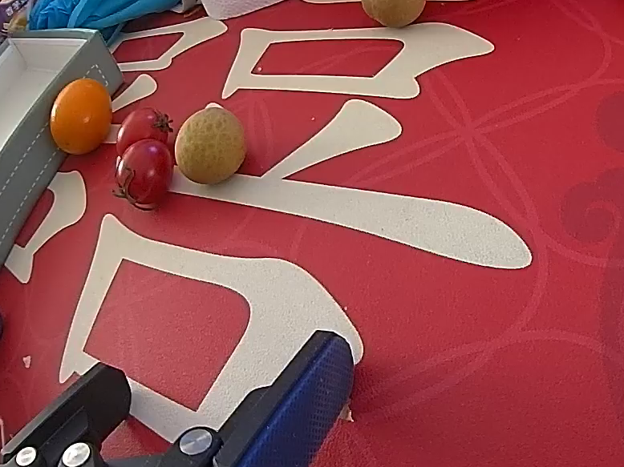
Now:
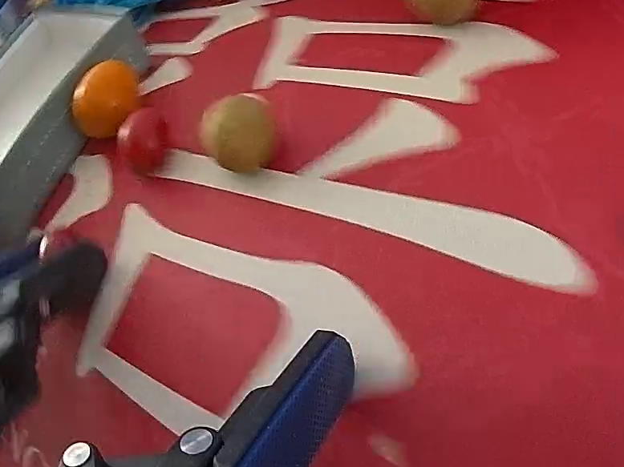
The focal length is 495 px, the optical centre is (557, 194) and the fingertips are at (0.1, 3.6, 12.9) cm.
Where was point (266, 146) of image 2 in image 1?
[232, 152]
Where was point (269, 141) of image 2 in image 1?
[235, 147]
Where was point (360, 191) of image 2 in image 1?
[321, 189]
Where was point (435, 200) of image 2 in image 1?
[393, 193]
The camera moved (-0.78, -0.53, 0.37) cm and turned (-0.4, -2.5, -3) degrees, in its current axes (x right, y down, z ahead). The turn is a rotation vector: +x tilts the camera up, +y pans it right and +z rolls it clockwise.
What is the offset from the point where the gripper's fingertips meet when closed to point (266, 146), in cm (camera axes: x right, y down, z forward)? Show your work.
Same point in image 1: (232, 152)
Lens distortion: too large to triangulate
Depth ≈ 14.1 cm
Right of the camera ≈ -9.5 cm
Down from the camera ≈ -1.6 cm
Offset = (right, down, depth) − fingertips = (-9.5, -1.6, 14.1) − (0.1, 3.6, 12.9) = (-9.6, -5.2, 1.2) cm
Between the fingers? no
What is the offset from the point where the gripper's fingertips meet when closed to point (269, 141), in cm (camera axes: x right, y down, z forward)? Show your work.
Same point in image 1: (235, 147)
Lens distortion: too large to triangulate
Depth ≈ 14.1 cm
Right of the camera ≈ -9.3 cm
Down from the camera ≈ -1.7 cm
Offset = (right, down, depth) − fingertips = (-9.3, -1.7, 14.1) − (0.1, 3.6, 12.9) = (-9.4, -5.3, 1.2) cm
Between the fingers? no
